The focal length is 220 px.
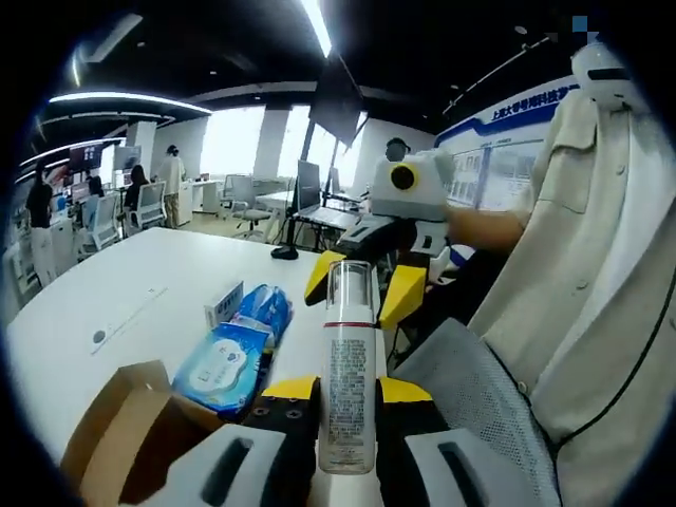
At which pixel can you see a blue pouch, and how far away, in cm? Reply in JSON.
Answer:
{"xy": [264, 307], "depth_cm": 39.2}

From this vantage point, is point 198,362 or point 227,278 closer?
point 198,362

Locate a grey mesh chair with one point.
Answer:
(470, 412)

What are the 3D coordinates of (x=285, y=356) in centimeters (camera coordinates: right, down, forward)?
(-11.2, 14.5, 36.8)

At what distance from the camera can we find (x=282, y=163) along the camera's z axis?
13.037 feet

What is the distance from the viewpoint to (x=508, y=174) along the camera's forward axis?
4.993ft

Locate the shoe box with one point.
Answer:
(116, 433)

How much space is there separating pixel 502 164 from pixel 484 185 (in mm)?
369

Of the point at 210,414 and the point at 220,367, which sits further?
the point at 220,367

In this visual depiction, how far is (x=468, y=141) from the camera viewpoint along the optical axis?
86.97 inches

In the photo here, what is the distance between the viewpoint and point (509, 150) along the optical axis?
1.444 meters

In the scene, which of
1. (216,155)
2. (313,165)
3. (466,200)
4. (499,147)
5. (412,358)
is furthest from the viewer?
(216,155)

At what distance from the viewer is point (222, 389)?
233 mm

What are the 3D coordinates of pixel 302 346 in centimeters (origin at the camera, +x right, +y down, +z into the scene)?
(-8.7, 13.5, 39.9)

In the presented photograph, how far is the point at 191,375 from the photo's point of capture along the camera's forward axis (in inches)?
9.31

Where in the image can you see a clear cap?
(351, 290)

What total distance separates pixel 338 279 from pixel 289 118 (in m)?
4.913

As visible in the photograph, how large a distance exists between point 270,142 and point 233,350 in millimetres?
4729

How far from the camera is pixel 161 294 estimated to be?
41.9 cm

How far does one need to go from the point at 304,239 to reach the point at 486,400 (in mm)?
2344

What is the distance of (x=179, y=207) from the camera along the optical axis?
266.9cm

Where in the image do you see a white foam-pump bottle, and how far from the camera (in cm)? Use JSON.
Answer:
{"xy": [346, 396], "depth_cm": 9.3}
